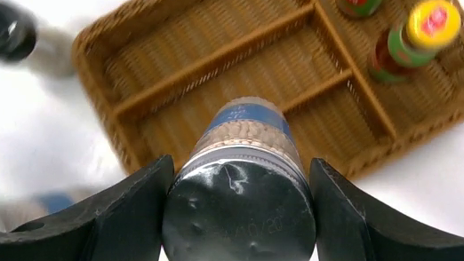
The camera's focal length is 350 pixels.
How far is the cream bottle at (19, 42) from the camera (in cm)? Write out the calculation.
Physical size ~ 5.8 cm
Opposite edges: (12, 64), (30, 12)
Size in pixels = sqrt((30 - 12)**2 + (64 - 12)**2) = 55 px
Distance = focal length * physical size / size in pixels = 350 * 5.8 / 55 = 36.9 cm
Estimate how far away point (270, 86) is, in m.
0.43
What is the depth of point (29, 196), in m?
0.45
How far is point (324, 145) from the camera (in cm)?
41.9
